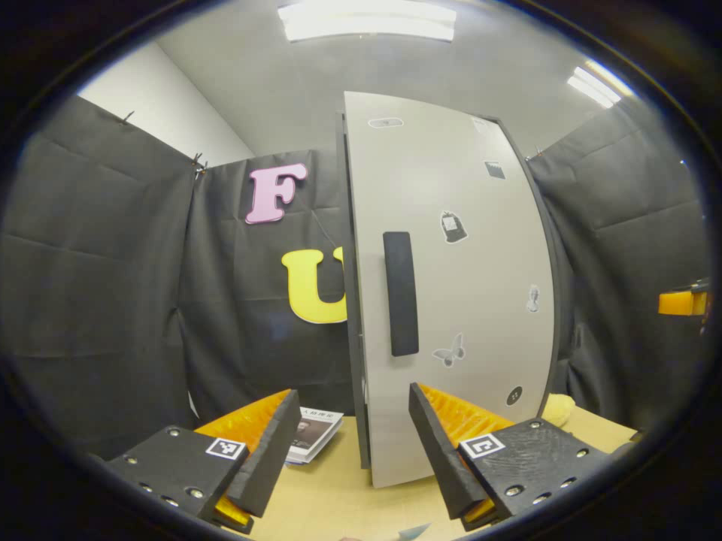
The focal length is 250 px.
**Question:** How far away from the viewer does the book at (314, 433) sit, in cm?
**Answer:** About 51.0 cm

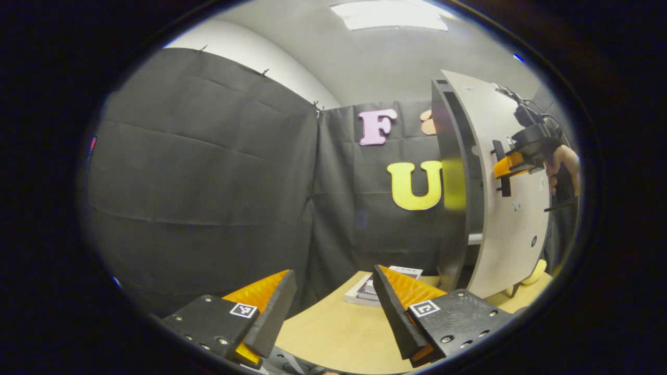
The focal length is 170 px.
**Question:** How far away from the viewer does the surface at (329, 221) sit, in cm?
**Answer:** About 105.7 cm

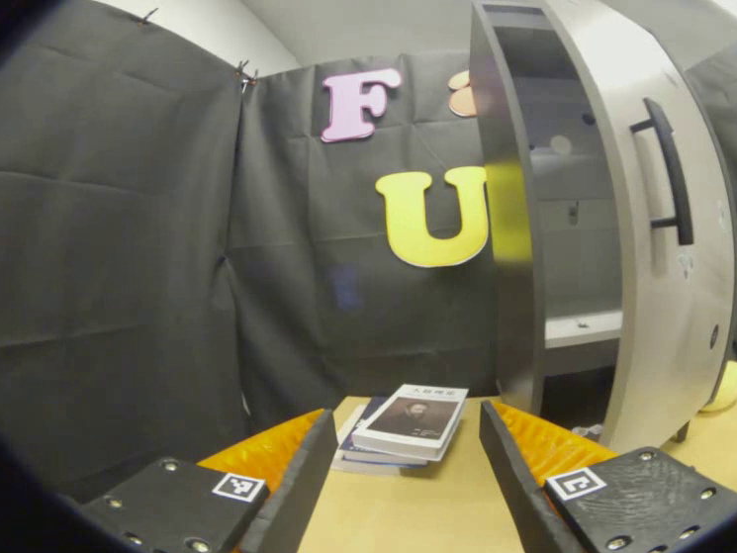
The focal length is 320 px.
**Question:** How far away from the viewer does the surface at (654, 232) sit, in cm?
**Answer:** About 15.9 cm

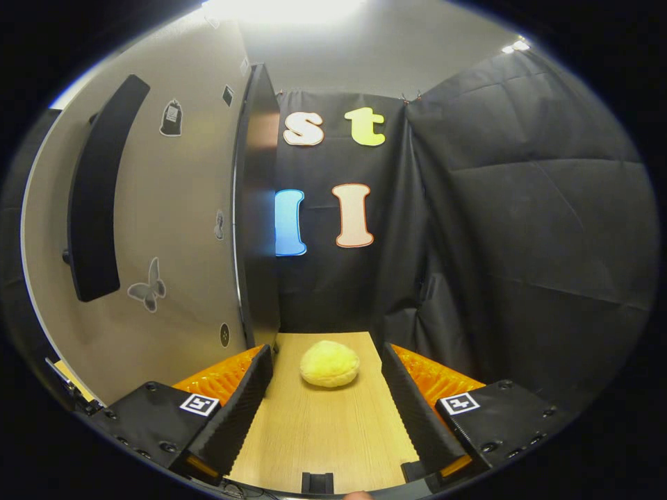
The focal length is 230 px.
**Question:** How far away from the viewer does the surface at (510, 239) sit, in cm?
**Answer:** About 45.4 cm

